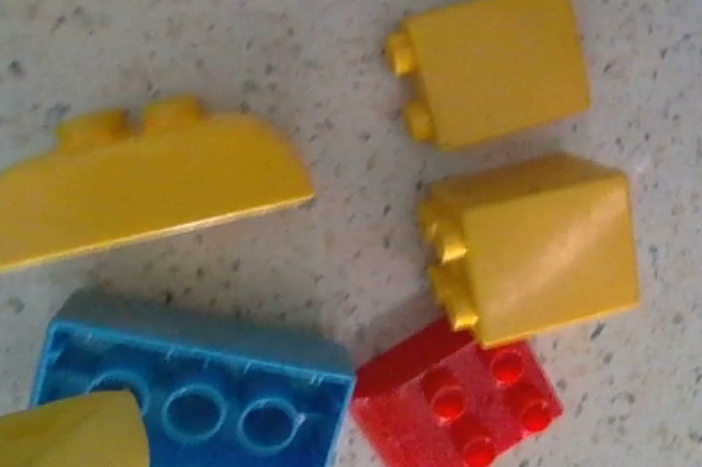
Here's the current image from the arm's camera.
Prompt: Can you tell me which way the gripper should slide sideways to avoid the blue brick at pixel (194, 396)? Return JSON.
Response: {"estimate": "right"}

Prompt: Imagine someone sliding the blue brick at pixel (194, 396) over to the red brick at pixel (457, 407). Right or left, in the image? Return JSON.
Response: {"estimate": "right"}

